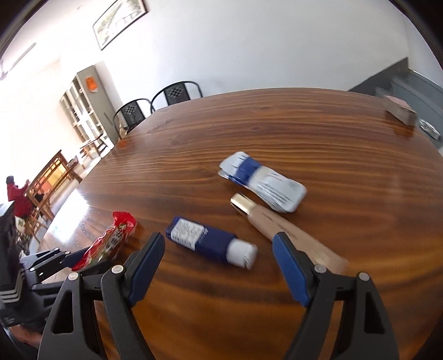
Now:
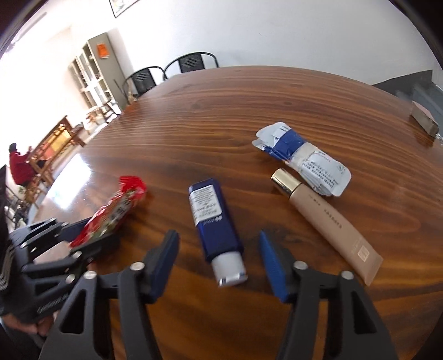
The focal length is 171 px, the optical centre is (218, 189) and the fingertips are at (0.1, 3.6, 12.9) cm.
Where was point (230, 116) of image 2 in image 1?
[203, 149]
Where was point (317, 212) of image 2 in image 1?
[271, 228]
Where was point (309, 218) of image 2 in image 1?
[265, 233]
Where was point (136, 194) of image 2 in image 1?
[127, 227]
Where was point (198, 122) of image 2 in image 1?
[176, 158]
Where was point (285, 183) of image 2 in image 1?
[243, 206]
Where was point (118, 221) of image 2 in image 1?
[112, 250]
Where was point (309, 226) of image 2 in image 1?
[267, 240]
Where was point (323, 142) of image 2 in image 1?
[287, 161]
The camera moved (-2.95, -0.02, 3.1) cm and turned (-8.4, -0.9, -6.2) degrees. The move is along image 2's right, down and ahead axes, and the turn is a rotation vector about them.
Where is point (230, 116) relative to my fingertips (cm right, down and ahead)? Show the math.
In image 1: (203, 149)
Lens distortion: small
Without the rotation = (203, 149) rotated by (8.4, 0.9, 6.2) degrees = (211, 120)
Disparity in x = 211 - 230 = -19 px
Pixels from centre = 211 - 218 = -7 px
Depth = (focal length × move right - pixels from centre × move ahead) / disparity = (171 × (-2.95) - (-7) × 3.1) / (-19) = (-504.45 - (-21.7)) / (-19) = -482.75 / (-19) = 25.4 cm
Right of the camera ≈ 1.9 cm
Down from the camera ≈ -11.6 cm
From the fingertips = (right, down, depth) - fingertips = (1.9, -11.6, 25.4) - (0.1, 3.6, 12.9) = (1.8, -15.2, 12.5) cm
Is that point where the fingertips would close? no
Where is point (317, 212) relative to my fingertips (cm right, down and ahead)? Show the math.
In image 1: (271, 228)
Lens distortion: too large to triangulate
Estimated depth ≈ 11.5 cm
Right of the camera ≈ 7.6 cm
Down from the camera ≈ 1.8 cm
From the fingertips = (right, down, depth) - fingertips = (7.6, 1.8, 11.5) - (0.1, 3.6, 12.9) = (7.5, -1.8, -1.4) cm
Is that point where the fingertips would close? no
